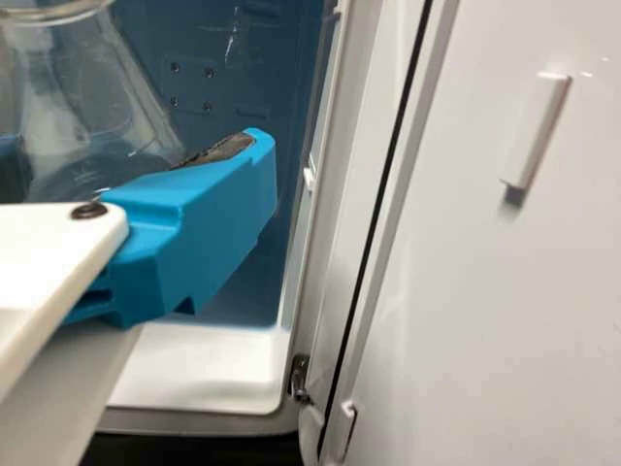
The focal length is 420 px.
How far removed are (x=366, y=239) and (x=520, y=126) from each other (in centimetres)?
8.6

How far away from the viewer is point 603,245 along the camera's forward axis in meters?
0.12

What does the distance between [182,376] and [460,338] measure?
0.707 feet

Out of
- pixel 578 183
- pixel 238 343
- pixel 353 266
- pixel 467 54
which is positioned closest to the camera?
pixel 578 183

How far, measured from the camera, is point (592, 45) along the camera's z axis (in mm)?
116

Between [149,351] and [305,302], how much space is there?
0.14m

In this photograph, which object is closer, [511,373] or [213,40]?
[511,373]

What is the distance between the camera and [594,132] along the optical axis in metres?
0.12

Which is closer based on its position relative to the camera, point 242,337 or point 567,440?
point 567,440

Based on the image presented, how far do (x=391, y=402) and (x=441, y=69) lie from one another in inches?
5.84

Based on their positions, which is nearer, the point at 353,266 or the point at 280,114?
the point at 353,266

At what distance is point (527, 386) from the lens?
0.459 feet

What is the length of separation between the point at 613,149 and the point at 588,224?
21mm

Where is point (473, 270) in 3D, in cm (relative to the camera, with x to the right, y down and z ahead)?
(6.1, 1.3, 15.4)

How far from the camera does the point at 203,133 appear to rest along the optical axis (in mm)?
410

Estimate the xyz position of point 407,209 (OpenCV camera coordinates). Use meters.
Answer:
(0.043, -0.011, 0.182)

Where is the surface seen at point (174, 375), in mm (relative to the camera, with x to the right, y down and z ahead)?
(-95, 102, 306)

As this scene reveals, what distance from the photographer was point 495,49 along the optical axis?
14.1 cm

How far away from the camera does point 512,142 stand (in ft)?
0.44

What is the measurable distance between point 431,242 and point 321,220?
0.07 meters

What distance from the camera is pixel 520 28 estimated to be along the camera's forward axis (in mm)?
133

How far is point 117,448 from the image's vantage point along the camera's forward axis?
280mm

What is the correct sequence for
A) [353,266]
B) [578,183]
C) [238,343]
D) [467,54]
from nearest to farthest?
[578,183]
[467,54]
[353,266]
[238,343]
